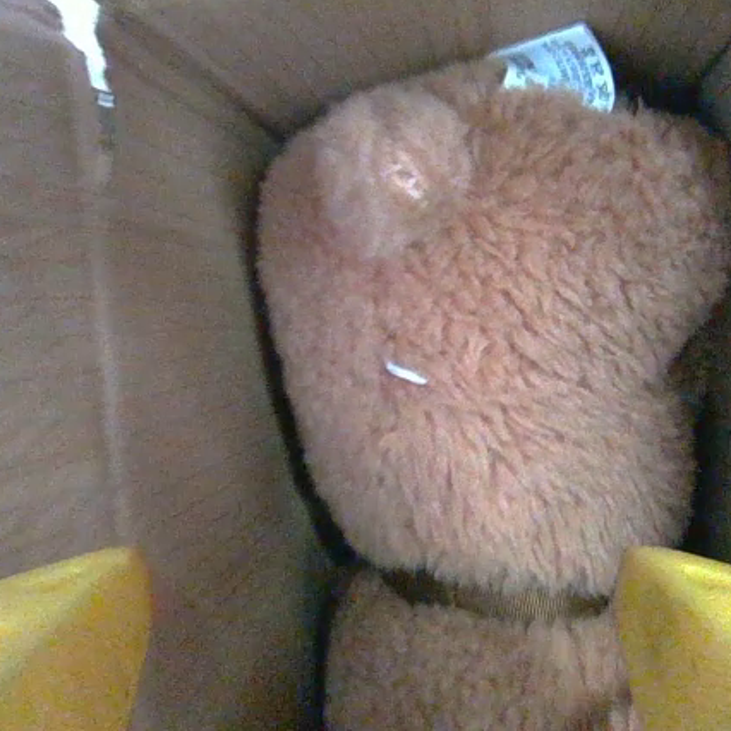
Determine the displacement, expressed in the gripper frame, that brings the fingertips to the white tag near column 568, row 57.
right: 1.7 inches, up: 2.4 inches, forward: 3.7 inches
